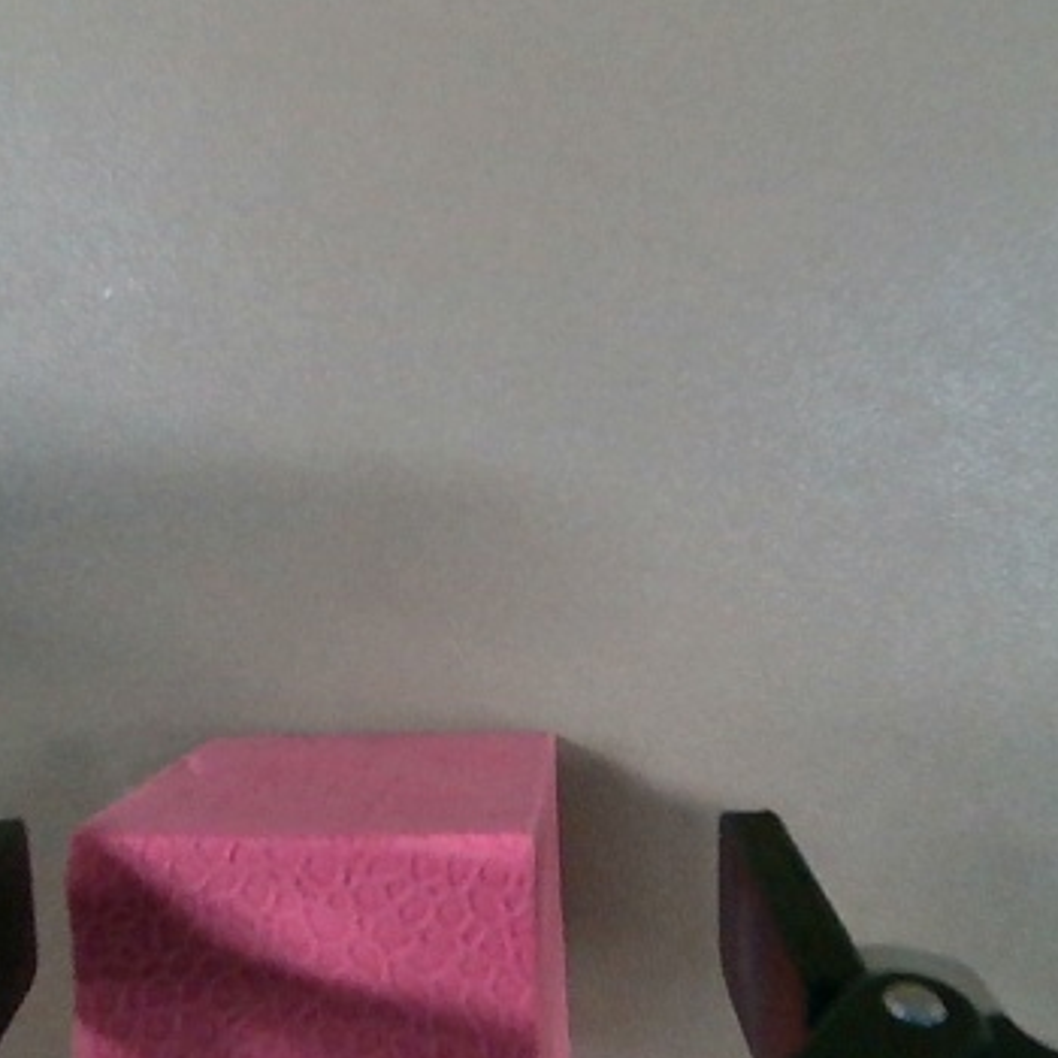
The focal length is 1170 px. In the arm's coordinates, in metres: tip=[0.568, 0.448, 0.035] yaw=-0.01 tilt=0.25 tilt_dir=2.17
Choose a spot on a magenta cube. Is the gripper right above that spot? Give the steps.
Magenta cube: at (321, 932)
Going straight down, the gripper lands at: (377, 829)
Offset right in the picture ≈ -0.002 m
Offset up in the picture ≈ -0.006 m
Picture right, in the arm's axes = (cos(yaw), sin(yaw)) = (cos(-0.01), sin(-0.01)) = (1.000, -0.010)
Picture up, in the arm's axes = (-sin(yaw), cos(yaw)) = (0.010, 1.000)
Move = offset right × picture right + offset up × picture up = -0.002 × (1.000, -0.010) + (-0.006) × (0.010, 1.000) = (-0.002, -0.006) m
Goal = tip + move = (0.568, 0.448) + (-0.002, -0.006) = (0.566, 0.442) m
Length of the move = √((-0.002)² + (-0.006)²) = 0.006 m
Lined up (within 0.02 m)? 0.006 < 0.02, so yes
